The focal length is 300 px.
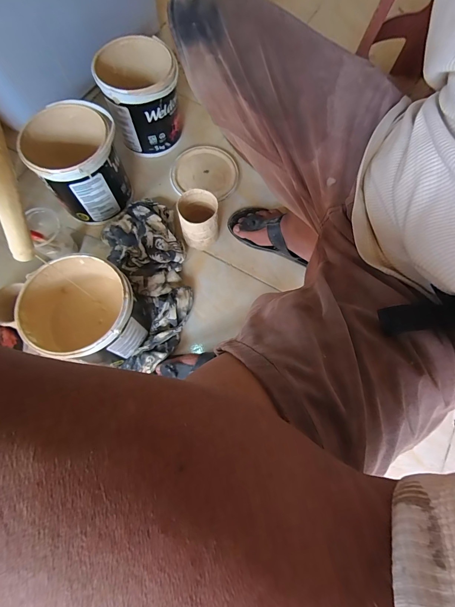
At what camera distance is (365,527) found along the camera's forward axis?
10.1 centimetres

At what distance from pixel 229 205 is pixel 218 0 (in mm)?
402

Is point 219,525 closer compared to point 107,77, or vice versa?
point 219,525

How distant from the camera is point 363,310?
27.7 cm

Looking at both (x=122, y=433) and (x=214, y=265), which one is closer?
(x=122, y=433)

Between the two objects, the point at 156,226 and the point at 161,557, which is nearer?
the point at 161,557

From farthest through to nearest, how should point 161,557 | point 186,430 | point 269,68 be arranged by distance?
point 269,68
point 186,430
point 161,557

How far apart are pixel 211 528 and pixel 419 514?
0.069m

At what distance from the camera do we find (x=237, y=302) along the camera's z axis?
69.6cm

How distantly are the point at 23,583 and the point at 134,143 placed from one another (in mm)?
867

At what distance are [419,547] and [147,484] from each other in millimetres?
83

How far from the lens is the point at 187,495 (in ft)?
0.280

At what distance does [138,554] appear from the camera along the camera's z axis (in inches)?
2.99

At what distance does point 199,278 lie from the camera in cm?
70.6

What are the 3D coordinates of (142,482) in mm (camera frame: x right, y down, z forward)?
(-24, 51, 85)

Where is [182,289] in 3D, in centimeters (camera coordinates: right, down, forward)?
(-10.2, -3.1, 66.9)

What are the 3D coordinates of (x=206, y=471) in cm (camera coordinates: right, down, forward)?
(-0.6, 5.1, 9.1)

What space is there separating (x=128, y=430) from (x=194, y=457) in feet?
0.074

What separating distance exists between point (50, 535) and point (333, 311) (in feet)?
0.798

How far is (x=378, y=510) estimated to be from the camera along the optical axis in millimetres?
111

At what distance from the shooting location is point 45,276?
0.529 meters

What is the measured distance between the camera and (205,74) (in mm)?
433

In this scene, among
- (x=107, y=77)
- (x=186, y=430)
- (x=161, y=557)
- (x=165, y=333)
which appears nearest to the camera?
(x=161, y=557)
